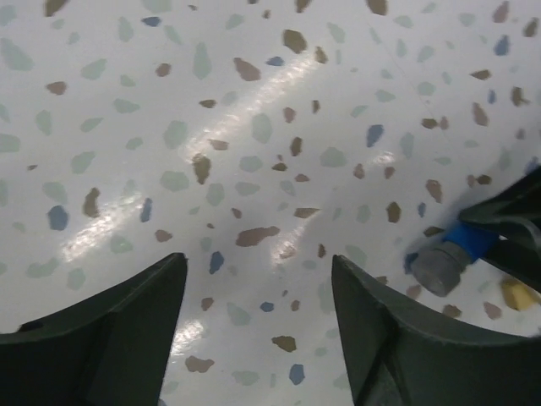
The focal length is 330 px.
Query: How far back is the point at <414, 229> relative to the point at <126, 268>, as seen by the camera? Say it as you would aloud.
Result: Thirty-nine millimetres.
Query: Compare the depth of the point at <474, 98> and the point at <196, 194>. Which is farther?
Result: The point at <474, 98>.
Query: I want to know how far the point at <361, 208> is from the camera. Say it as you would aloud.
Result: Two hundred forty-seven millimetres.
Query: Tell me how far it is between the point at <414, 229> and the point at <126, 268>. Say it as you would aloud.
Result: Two hundred twelve millimetres.
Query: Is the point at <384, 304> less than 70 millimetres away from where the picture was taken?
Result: No.
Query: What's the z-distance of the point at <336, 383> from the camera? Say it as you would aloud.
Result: Two hundred forty-nine millimetres.
